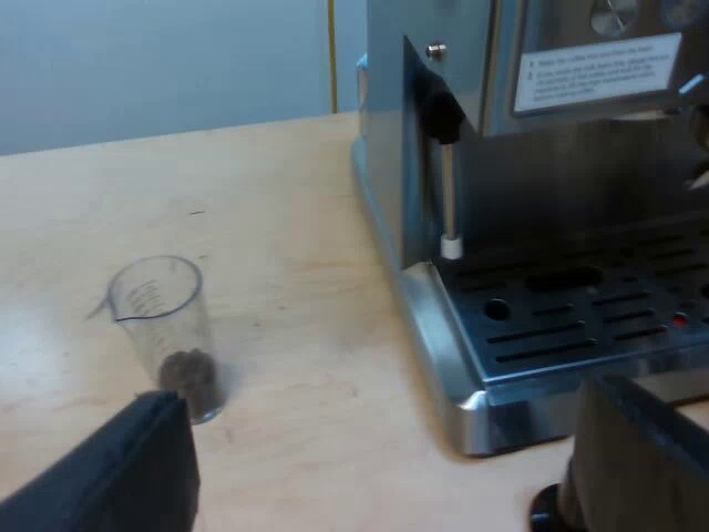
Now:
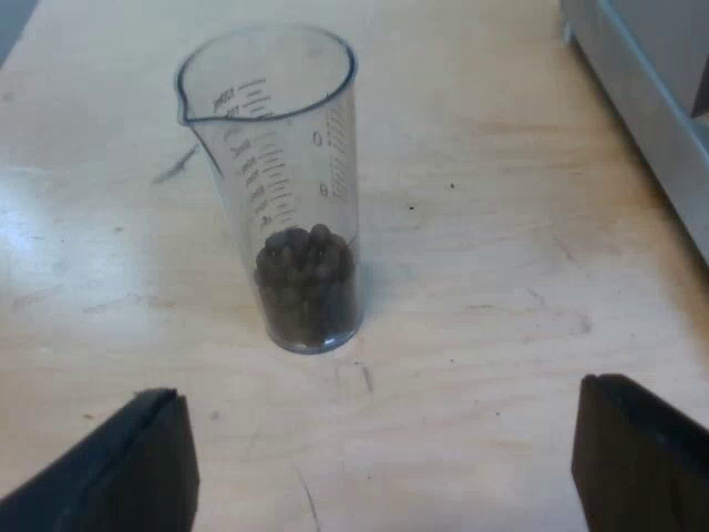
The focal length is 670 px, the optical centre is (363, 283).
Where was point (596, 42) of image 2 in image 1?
[367, 210]
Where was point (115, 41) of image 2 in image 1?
[44, 207]
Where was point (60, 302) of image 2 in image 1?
[34, 406]
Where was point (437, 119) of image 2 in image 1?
[273, 260]
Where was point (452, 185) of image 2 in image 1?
[282, 307]
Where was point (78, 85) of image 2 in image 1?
[21, 246]
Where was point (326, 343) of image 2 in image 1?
[205, 416]
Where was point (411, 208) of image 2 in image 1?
[256, 325]
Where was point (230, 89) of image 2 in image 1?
[137, 287]
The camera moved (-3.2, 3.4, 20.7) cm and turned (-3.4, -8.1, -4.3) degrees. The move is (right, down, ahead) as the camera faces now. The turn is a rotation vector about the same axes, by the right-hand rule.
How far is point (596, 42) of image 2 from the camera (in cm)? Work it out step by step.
In image 1: (367, 210)
Lens distortion: small
Without the rotation = (367, 210) rotated by (3.4, 8.1, 4.3) degrees = (470, 172)
Parallax in y = 172 - 42 = 130 px
Pixels from centre = 172 - 283 = -111 px
Depth = (focal length * move down - pixels from centre * move ahead) / parallax = (670 * 3.4 - (-111) * 20.7) / 130 = (2278 - (-2297.7)) / 130 = 4575.7 / 130 = 35.2 cm
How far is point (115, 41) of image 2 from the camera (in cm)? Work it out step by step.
In image 1: (44, 207)
Lens distortion: small
Without the rotation = (44, 207) rotated by (3.4, 8.1, 4.3) degrees = (159, 152)
Parallax in y = 152 - 41 = 111 px
Pixels from centre = 152 - 283 = -131 px
Depth = (focal length * move down - pixels from centre * move ahead) / parallax = (670 * 3.4 - (-131) * 20.7) / 111 = (2278 - (-2711.7)) / 111 = 4989.7 / 111 = 45.0 cm
